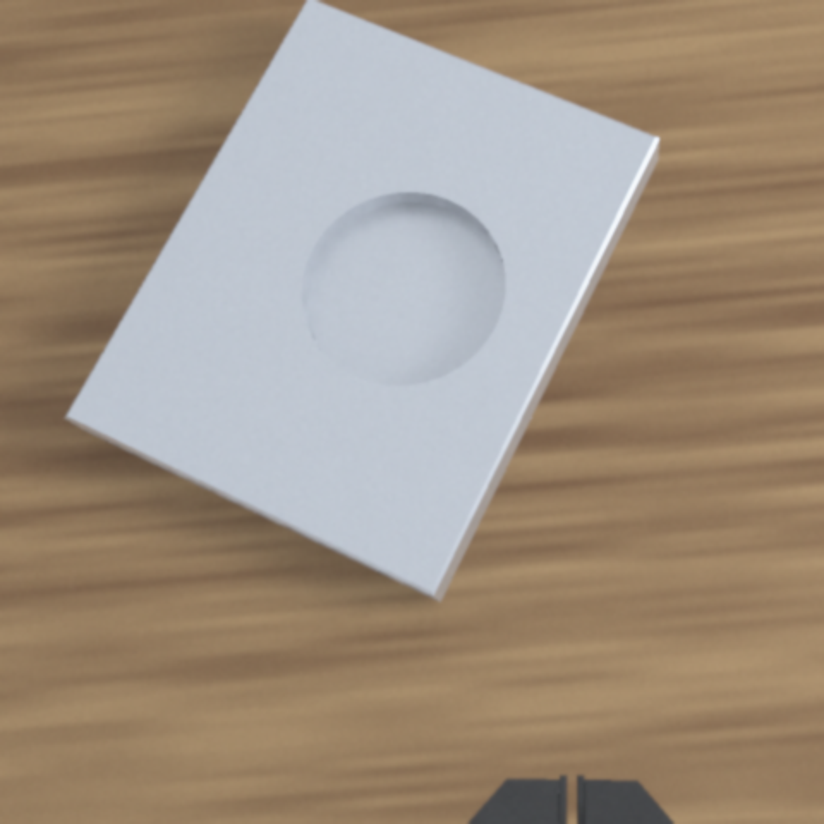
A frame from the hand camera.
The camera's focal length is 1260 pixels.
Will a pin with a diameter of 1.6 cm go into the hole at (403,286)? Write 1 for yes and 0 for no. 1
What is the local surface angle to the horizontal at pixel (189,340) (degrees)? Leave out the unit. 0
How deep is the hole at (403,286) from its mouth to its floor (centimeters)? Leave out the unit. 0.4
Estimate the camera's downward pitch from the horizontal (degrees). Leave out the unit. 72
